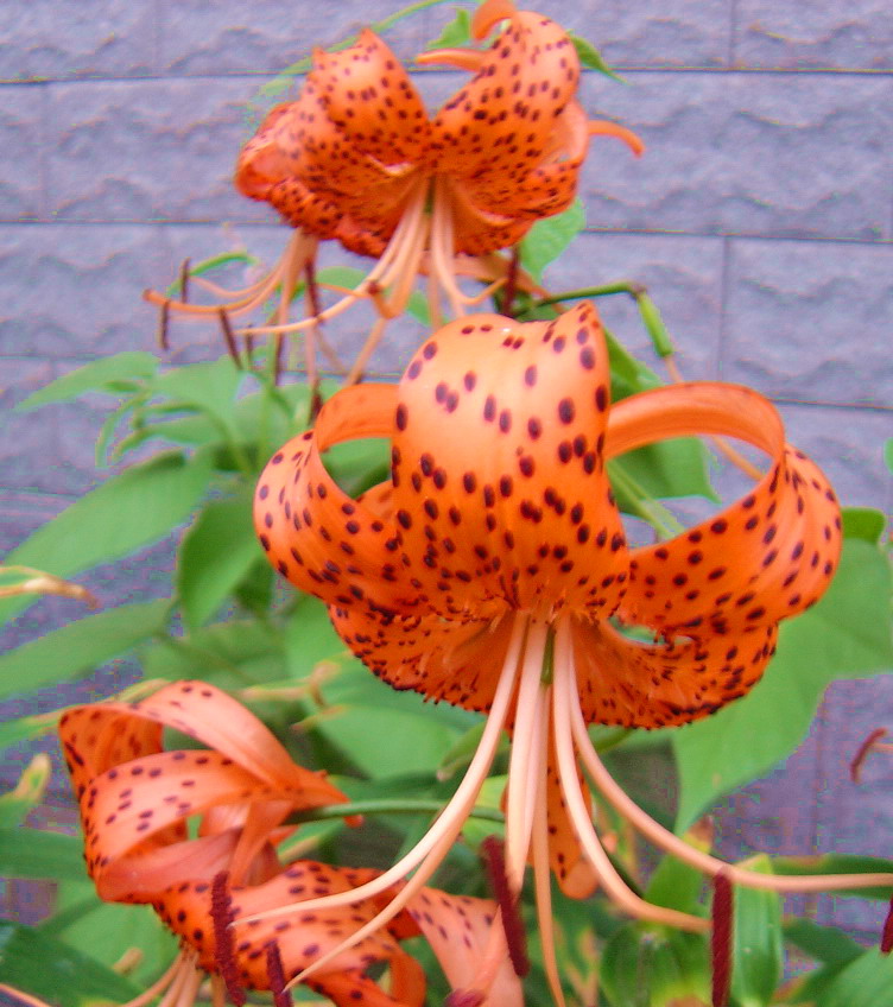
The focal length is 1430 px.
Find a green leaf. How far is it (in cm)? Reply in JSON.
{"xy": [93, 378], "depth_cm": 43.4}
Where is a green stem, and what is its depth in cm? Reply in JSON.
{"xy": [384, 809], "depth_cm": 25.5}
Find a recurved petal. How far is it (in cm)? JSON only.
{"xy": [510, 467], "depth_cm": 19.4}
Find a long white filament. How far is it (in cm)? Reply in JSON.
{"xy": [439, 830], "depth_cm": 23.4}
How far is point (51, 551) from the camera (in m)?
0.400
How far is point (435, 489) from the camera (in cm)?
19.9
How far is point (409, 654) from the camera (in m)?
0.256
